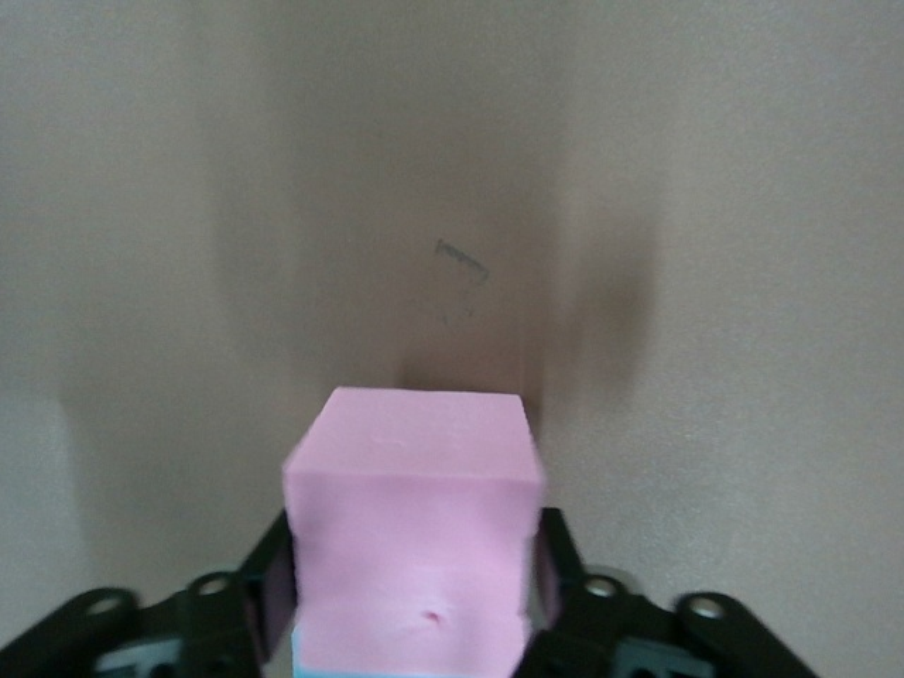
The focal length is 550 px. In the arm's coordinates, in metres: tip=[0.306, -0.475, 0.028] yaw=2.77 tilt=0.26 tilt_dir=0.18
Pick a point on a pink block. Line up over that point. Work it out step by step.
Pink block: pixel (414, 537)
Where the gripper would land: (422, 552)
Error right in the picture ~ 0.007 m
Error up in the picture ~ 0.023 m
Picture right, in the arm's axes = (cos(yaw), sin(yaw)) = (cos(2.77), sin(2.77)) = (-0.932, 0.363)
Picture up, in the arm's axes = (-sin(yaw), cos(yaw)) = (-0.363, -0.932)
Move = error right * picture right + error up * picture up = 0.007 * (-0.932, 0.363) + 0.023 * (-0.363, -0.932) = (-0.015, -0.019) m
Goal = tip + move = (0.306, -0.475) + (-0.015, -0.019) = (0.291, -0.494) m
Length of the move = sqrt((-0.015)**2 + (-0.019)**2) = 0.024 m
Lined up before the move (within 0.02 m)? 0.024 >= 0.02, so no
